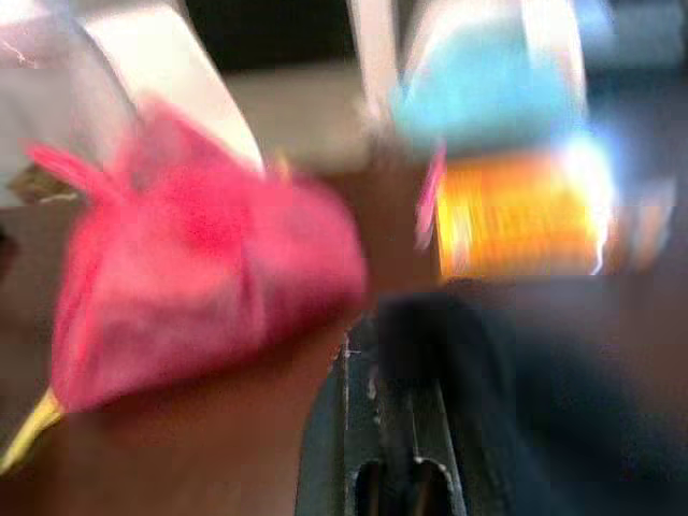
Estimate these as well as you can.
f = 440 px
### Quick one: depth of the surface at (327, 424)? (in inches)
2.8 in

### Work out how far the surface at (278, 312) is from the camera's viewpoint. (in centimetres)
33.6 cm

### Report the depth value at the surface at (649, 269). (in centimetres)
35.0 cm

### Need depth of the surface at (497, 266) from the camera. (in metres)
0.374 m

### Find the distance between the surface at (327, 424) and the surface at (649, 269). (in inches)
14.7 in

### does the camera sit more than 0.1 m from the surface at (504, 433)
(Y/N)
N

